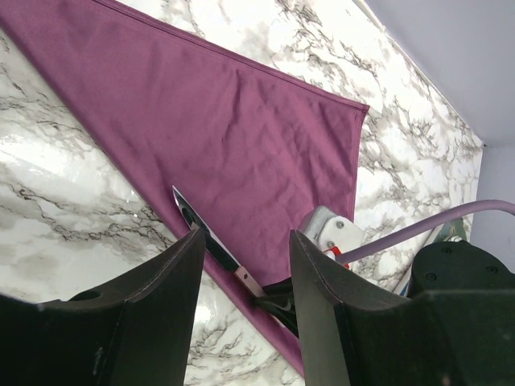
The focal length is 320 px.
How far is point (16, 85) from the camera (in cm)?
23.0
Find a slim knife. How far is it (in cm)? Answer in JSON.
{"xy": [215, 247], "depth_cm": 33.5}
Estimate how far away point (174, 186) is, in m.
0.306
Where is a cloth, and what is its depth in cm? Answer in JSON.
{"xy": [256, 145], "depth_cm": 36.7}
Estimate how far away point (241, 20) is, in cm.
34.6
